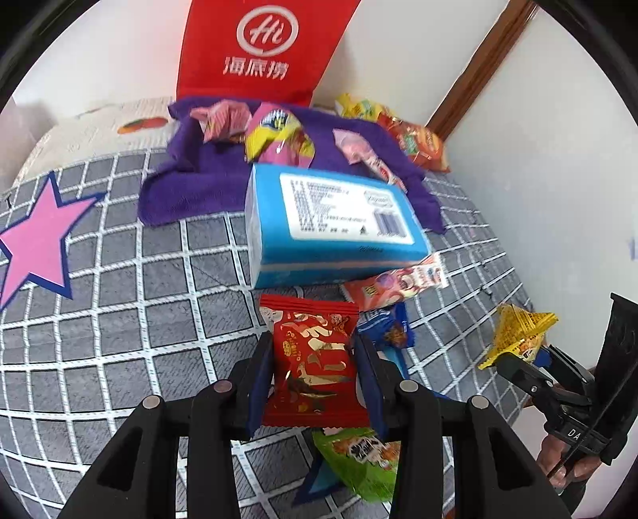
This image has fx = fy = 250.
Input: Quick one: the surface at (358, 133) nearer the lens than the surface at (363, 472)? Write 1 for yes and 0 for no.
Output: 0
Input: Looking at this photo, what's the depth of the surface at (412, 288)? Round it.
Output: 21 cm
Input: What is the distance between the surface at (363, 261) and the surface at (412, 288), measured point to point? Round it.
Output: 6 cm
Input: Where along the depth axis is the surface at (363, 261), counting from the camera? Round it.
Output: 19 cm
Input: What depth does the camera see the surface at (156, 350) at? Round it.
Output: 14 cm
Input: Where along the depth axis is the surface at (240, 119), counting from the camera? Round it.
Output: 24 cm
